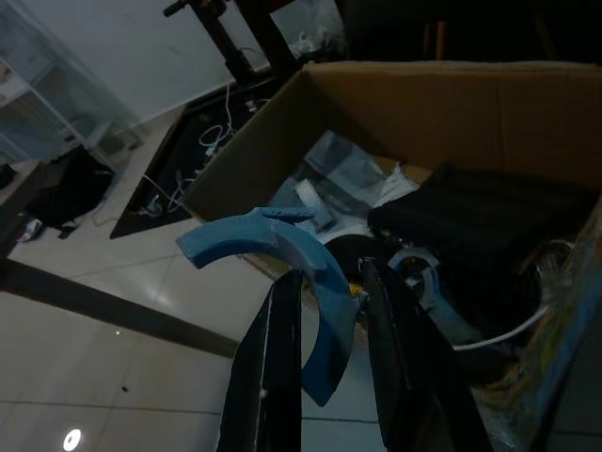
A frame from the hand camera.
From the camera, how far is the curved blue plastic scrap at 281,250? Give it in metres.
0.116 m.
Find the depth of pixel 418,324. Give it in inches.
3.1 in.
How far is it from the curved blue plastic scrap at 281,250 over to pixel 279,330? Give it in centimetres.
4.0 cm.
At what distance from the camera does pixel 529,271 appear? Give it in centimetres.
34.2 cm.
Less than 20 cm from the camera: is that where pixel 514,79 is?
No.
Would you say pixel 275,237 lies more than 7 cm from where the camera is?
Yes.
